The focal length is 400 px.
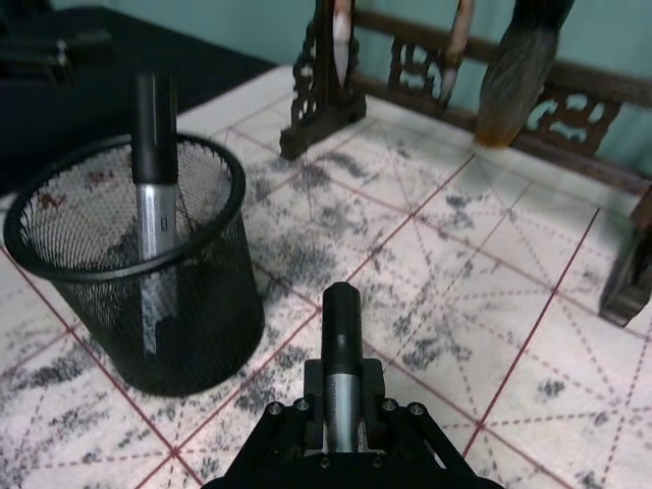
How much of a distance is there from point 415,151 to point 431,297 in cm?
15.3

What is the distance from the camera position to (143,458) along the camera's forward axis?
0.179 m

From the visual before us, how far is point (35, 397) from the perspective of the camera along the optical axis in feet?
0.651

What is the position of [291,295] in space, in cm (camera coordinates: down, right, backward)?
(3.1, -1.9, -24.1)

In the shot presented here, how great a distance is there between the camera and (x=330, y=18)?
0.282 m

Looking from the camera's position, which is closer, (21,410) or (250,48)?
(21,410)

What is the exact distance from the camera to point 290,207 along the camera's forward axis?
296mm

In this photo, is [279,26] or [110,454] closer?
[110,454]

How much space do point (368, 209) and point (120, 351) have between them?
0.608 ft

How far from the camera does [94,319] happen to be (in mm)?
152

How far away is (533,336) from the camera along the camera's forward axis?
219mm

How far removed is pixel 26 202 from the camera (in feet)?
0.519

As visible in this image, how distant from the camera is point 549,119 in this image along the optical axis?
0.768 feet

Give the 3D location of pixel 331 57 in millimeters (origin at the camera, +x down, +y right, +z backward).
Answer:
(-142, 6, -304)

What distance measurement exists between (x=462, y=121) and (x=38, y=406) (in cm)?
29.5

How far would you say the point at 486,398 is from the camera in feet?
0.643

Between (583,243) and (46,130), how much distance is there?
1.517ft

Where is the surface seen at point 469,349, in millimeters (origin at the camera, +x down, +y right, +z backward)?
(56, 78, -214)

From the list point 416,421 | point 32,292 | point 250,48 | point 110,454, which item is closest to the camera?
point 416,421

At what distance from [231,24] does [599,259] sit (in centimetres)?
47.4

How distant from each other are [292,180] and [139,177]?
0.518 feet

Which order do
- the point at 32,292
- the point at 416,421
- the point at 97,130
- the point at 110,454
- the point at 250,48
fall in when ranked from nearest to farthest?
the point at 416,421 → the point at 110,454 → the point at 32,292 → the point at 97,130 → the point at 250,48
